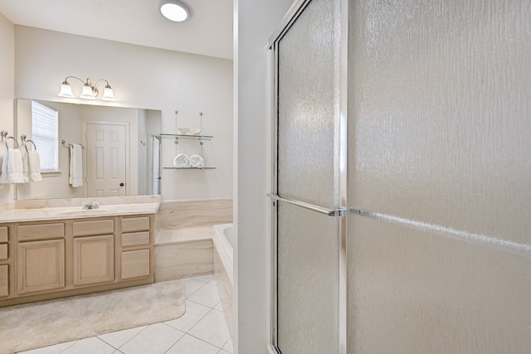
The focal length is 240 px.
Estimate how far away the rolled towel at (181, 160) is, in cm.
305.3
